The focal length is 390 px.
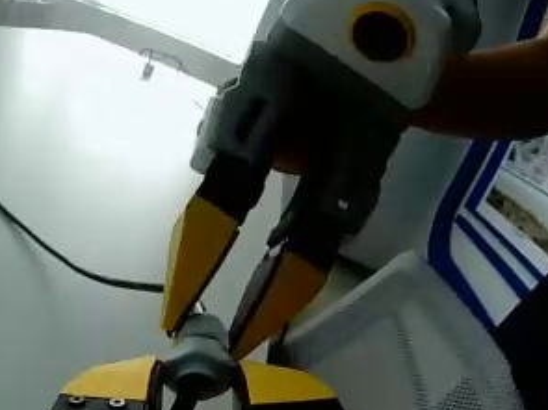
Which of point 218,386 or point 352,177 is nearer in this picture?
point 218,386

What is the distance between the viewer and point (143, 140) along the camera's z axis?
29.23 inches

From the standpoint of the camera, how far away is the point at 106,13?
7.257 ft

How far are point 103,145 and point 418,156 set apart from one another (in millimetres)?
2083

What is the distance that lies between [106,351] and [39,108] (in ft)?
1.806

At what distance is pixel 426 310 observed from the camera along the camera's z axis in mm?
328

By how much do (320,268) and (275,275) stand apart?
0.064 ft

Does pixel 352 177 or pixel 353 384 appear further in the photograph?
pixel 353 384

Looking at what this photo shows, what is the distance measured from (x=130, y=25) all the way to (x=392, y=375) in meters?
2.540

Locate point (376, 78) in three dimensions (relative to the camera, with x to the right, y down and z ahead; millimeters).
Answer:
(46, -53, 161)

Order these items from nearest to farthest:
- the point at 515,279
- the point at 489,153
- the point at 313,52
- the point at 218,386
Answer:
the point at 218,386, the point at 313,52, the point at 515,279, the point at 489,153

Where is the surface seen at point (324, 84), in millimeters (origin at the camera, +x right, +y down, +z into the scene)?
(25, -55, 176)

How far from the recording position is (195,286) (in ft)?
0.442

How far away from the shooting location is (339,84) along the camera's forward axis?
0.172 meters

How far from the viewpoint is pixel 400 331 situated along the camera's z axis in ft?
1.091

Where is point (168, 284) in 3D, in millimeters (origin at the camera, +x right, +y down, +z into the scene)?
(-37, 29, 135)

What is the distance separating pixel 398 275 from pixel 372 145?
0.725ft

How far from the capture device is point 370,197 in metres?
0.175

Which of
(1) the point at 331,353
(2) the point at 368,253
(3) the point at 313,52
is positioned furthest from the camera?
(2) the point at 368,253

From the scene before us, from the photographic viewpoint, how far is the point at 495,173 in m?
1.821

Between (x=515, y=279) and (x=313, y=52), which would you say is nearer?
(x=313, y=52)

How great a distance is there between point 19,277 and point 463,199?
2.158 m

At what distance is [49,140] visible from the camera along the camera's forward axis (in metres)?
0.540
